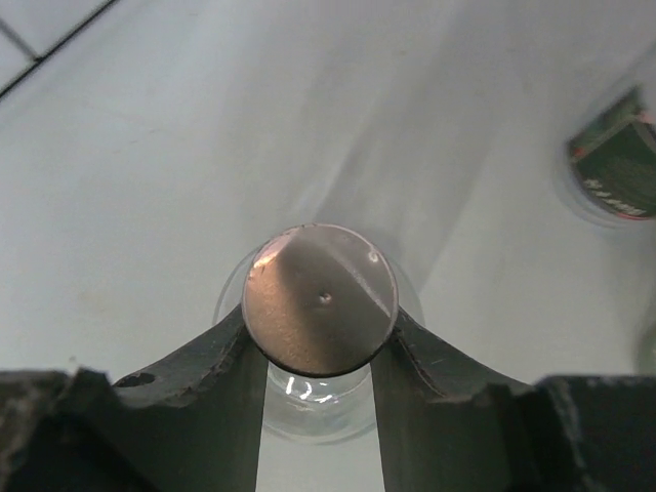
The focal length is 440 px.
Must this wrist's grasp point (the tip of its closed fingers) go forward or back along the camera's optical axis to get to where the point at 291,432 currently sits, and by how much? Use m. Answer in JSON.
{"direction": "forward", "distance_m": 0.153}

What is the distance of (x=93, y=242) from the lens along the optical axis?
33.6 centimetres

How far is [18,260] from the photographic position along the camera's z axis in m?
0.334

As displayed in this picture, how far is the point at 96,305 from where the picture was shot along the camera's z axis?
1.067ft

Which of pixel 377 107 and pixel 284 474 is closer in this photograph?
pixel 284 474

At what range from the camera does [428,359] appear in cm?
8.7

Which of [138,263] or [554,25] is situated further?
[554,25]

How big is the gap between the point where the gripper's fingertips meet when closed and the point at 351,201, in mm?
198

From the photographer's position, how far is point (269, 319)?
0.342 feet

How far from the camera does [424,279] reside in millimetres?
325

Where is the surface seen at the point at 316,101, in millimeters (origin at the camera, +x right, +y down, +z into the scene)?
(-10, -117, 358)

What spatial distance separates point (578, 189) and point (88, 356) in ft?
1.209

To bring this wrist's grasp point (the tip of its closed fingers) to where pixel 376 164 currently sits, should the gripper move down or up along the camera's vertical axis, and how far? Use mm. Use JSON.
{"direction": "up", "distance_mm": 82}

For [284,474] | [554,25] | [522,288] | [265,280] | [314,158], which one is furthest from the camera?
[554,25]

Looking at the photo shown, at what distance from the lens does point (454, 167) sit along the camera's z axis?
34.4cm

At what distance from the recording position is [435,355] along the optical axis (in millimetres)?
90

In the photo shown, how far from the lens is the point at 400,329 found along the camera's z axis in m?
0.105

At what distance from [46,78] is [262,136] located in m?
0.197

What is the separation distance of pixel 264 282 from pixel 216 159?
10.39 inches

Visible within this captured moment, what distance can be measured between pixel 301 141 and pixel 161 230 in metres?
0.129

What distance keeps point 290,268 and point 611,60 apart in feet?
1.256

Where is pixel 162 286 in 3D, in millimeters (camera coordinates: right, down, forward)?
(-124, 30, 327)

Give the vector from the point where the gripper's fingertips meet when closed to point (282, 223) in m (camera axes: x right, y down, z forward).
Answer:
(-0.032, -0.035, 0.187)

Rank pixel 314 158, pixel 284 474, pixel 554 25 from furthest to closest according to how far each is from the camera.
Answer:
pixel 554 25, pixel 314 158, pixel 284 474

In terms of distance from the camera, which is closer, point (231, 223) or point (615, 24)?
point (231, 223)

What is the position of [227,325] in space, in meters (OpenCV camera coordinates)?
(-0.025, 0.020, 0.110)
